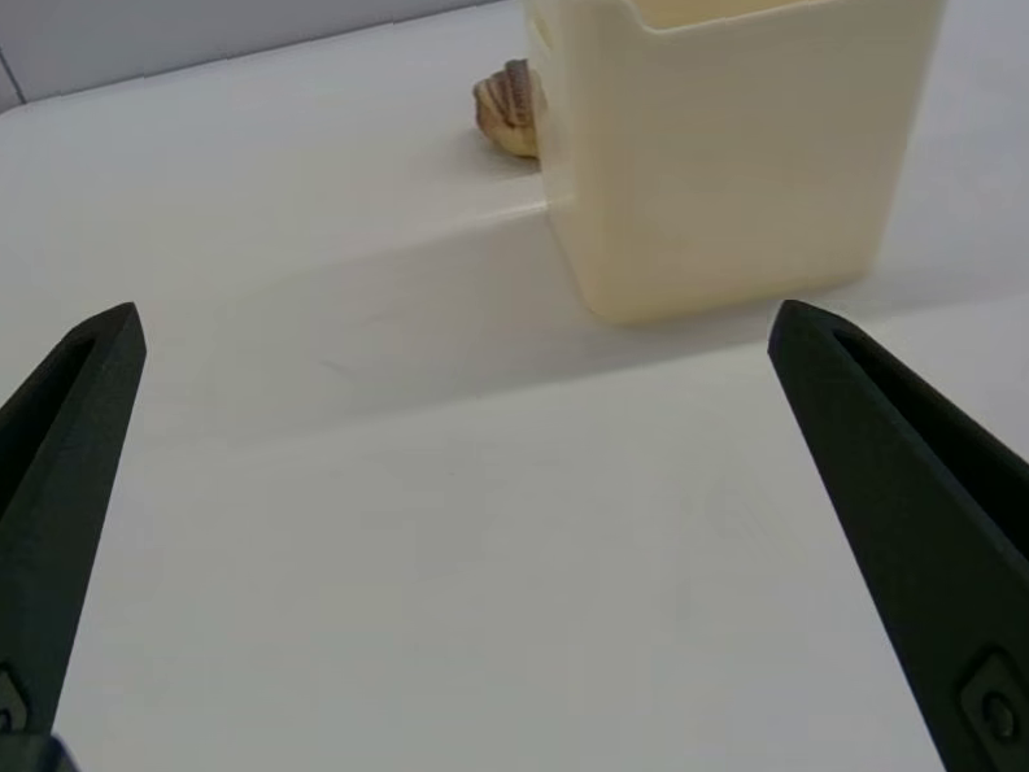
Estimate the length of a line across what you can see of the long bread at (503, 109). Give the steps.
Actual span ≈ 4.2 cm
Opposite edges: (500, 67), (508, 154)
Span in the image = √((508 - 500)² + (154 - 67)²) = 87 px
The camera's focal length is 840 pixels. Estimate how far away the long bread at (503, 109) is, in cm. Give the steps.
Distance from the camera = focal length × actual span / span in the image = 840 × 4.2 / 87 = 40.6 cm
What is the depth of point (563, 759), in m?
0.20
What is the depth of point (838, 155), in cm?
26.9
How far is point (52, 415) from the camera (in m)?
0.10
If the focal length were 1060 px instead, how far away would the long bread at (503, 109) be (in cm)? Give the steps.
Distance from the camera = focal length × actual span / span in the image = 1060 × 4.2 / 87 = 51.2 cm
